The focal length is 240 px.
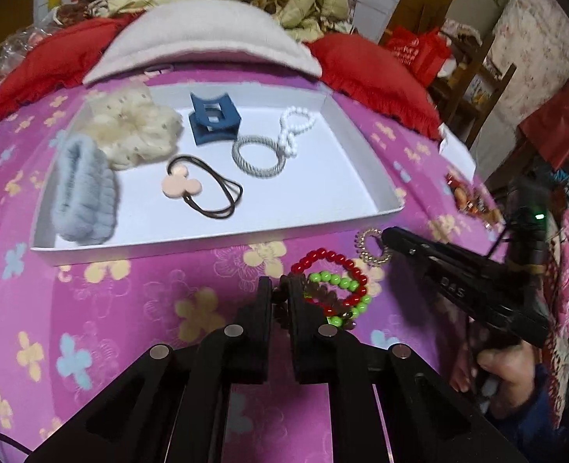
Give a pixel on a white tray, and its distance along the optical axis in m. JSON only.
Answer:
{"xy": [388, 201], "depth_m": 0.239}

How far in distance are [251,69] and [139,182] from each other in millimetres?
319

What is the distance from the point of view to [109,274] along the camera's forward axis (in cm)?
14.5

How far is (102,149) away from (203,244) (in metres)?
0.136

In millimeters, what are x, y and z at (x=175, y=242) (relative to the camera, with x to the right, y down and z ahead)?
(-74, 8, 151)

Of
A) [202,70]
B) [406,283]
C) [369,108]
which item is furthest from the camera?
[369,108]

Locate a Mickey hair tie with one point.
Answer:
(199,191)

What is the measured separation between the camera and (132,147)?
176 mm

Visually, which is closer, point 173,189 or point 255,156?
point 173,189

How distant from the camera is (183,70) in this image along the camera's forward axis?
1.035ft

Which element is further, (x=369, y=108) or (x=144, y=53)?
(x=369, y=108)

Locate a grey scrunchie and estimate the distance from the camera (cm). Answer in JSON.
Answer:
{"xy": [84, 195], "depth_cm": 11.9}

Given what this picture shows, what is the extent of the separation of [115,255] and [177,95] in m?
0.208

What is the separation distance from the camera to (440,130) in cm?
42.8

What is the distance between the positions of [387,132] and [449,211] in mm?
172

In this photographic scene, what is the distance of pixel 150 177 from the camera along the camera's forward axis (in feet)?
0.635

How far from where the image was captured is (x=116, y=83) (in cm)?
26.2

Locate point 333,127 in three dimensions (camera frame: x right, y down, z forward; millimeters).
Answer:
(69, -145, 309)

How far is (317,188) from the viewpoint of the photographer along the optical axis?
0.244 metres

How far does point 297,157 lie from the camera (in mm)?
261
